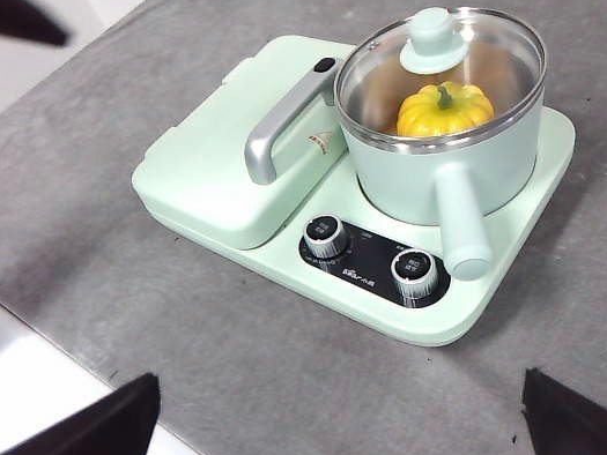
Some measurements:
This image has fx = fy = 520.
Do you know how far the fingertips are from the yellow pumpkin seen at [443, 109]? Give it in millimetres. Around 350 mm, I'd say.
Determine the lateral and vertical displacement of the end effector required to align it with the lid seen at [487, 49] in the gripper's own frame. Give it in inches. It's 4.5 in to the right and 3.2 in up in the gripper's frame.
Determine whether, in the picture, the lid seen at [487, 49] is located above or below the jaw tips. In the picture, the lid seen at [487, 49] is above the jaw tips.
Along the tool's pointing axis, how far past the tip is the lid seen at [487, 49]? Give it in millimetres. Approx. 336 mm.
